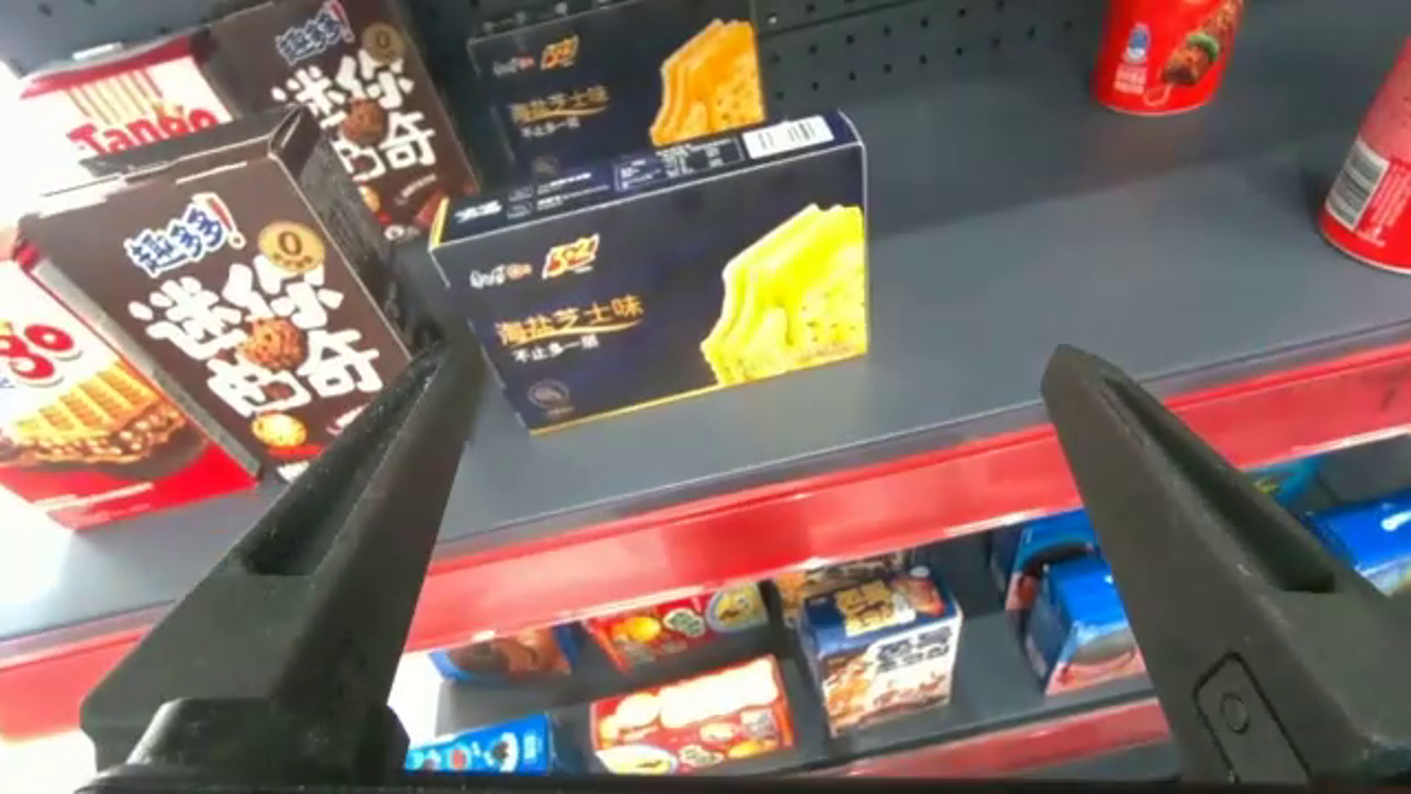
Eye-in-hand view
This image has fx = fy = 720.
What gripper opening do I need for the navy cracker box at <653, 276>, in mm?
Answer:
Around 106 millimeters, I'd say.
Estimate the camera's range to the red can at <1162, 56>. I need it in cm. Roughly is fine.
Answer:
About 39 centimeters from the camera.
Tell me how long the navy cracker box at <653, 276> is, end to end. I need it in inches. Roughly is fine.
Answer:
Roughly 6 inches at its longest.
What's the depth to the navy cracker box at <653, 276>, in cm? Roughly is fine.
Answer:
Maybe 28 centimeters.
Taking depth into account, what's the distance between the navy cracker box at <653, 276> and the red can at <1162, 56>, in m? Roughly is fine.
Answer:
My estimate is 0.32 meters.
